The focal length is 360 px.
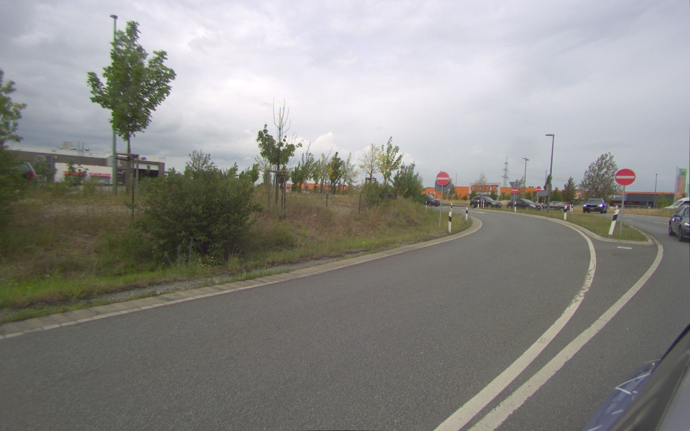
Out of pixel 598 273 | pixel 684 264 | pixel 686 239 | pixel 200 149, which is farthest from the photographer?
pixel 200 149

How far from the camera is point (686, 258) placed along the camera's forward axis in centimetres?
992

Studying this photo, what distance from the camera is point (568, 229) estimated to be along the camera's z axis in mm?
18189

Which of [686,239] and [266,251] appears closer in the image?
[266,251]

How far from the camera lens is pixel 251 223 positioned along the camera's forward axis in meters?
11.7

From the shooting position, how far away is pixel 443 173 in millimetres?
20014

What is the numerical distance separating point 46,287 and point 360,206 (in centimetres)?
1562

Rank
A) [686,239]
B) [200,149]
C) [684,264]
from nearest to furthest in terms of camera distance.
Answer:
[684,264], [686,239], [200,149]

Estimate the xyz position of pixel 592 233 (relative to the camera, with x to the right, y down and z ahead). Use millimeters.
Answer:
(11393, 990, 16123)

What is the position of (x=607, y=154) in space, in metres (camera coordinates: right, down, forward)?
(50.47, -10.38, 67.52)

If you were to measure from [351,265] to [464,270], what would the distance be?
2.75 m

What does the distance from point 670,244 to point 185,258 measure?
1664 centimetres

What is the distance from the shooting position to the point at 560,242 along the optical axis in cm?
1361

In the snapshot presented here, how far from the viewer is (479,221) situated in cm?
2455

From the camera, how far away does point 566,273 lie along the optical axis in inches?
306

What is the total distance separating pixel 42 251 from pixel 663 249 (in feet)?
59.3

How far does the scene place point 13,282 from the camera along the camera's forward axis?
564 cm

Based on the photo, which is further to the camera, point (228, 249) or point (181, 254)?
point (228, 249)

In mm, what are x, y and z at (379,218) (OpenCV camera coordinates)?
(2213, 404, 20284)

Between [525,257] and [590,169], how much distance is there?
73.0 m

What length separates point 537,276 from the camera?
7609mm

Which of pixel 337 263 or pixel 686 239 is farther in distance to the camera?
pixel 686 239

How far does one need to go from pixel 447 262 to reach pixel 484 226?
43.2 feet
